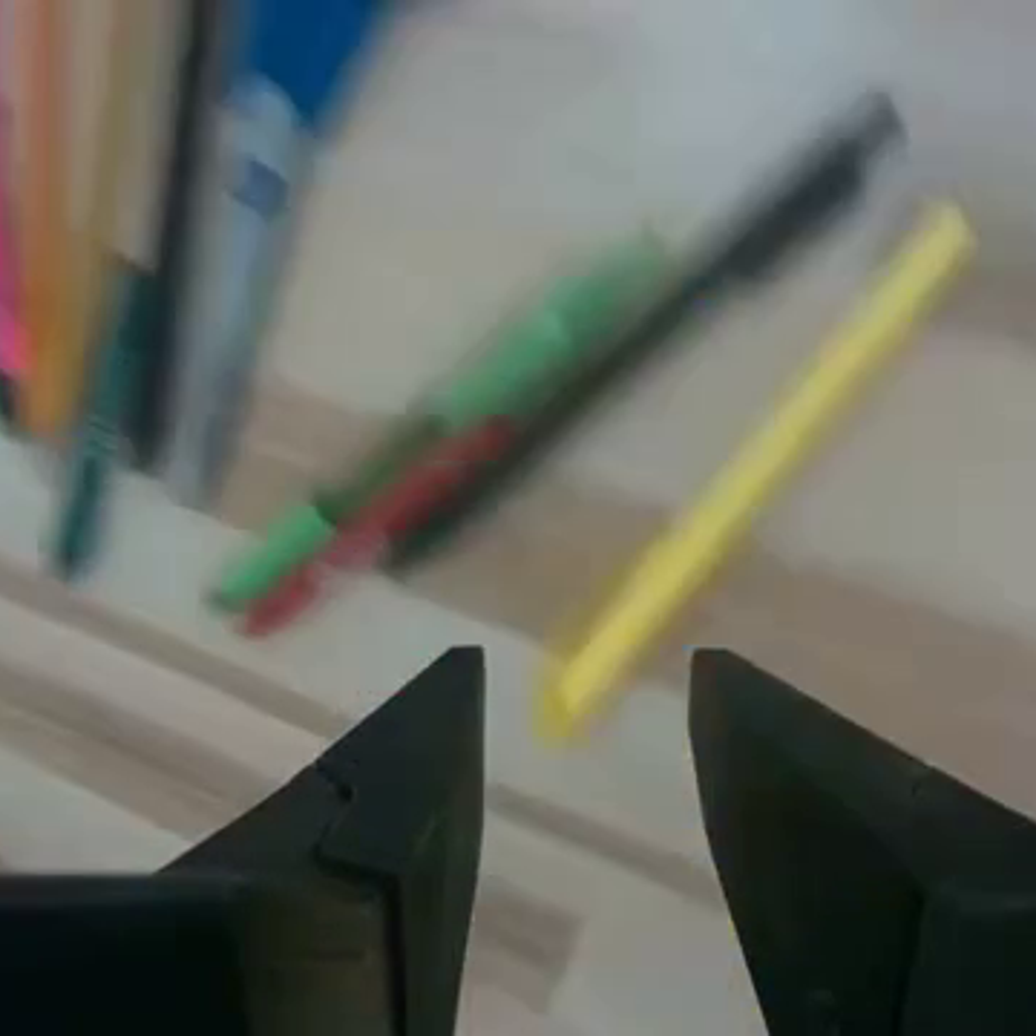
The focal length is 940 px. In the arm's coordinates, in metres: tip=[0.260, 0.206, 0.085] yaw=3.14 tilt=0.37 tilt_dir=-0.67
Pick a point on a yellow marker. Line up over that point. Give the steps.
Yellow marker: pixel (758, 476)
Where the gripper would land: (682, 551)
Offset right in the image ≈ 0.015 m
Offset up in the image ≈ 0.016 m
Image right, in the arm's axes = (cos(yaw), sin(yaw)) = (cos(3.14), sin(3.14)) = (-1.000, 0.002)
Image up, in the arm's axes = (-sin(yaw), cos(yaw)) = (-0.002, -1.000)
Move = offset right × image right + offset up × image up = 0.015 × (-1.000, 0.002) + 0.016 × (-0.002, -1.000) = (-0.015, -0.016) m
New position = tip + move = (0.260, 0.206) + (-0.015, -0.016) = (0.245, 0.190) m
Length of the move = √((-0.015)² + (-0.016)²) = 0.022 m
Lined up before moving (within 0.02 m)? 0.022 ≥ 0.02, so no
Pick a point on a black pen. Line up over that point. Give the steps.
Black pen: pixel (801, 202)
Where the gripper would land: (682, 551)
Offset right in the image ≈ 0.022 m
Offset up in the image ≈ 0.073 m
Image right, in the arm's axes = (cos(yaw), sin(yaw)) = (cos(3.14), sin(3.14)) = (-1.000, 0.002)
Image up, in the arm's axes = (-sin(yaw), cos(yaw)) = (-0.002, -1.000)
Move = offset right × image right + offset up × image up = 0.022 × (-1.000, 0.002) + 0.073 × (-0.002, -1.000) = (-0.022, -0.073) m
New position = tip + move = (0.260, 0.206) + (-0.022, -0.073) = (0.238, 0.133) m
Length of the move = √((-0.022)² + (-0.073)²) = 0.076 m
Lined up before moving (within 0.02 m)? 0.076 ≥ 0.02, so no
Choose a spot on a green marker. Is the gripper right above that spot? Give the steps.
Green marker: pixel (444, 433)
Where the gripper would land: (682, 551)
Offset right in the image ≈ -0.057 m
Offset up in the image ≈ 0.024 m
Image right, in the arm's axes = (cos(yaw), sin(yaw)) = (cos(3.14), sin(3.14)) = (-1.000, 0.002)
Image up, in the arm's axes = (-sin(yaw), cos(yaw)) = (-0.002, -1.000)
Move = offset right × image right + offset up × image up = -0.057 × (-1.000, 0.002) + 0.024 × (-0.002, -1.000) = (0.057, -0.024) m
New position = tip + move = (0.260, 0.206) + (0.057, -0.024) = (0.317, 0.182) m
Length of the move = √(0.057² + (-0.024)²) = 0.062 m
Lined up (within 0.02 m)? 0.062 ≥ 0.02, so no
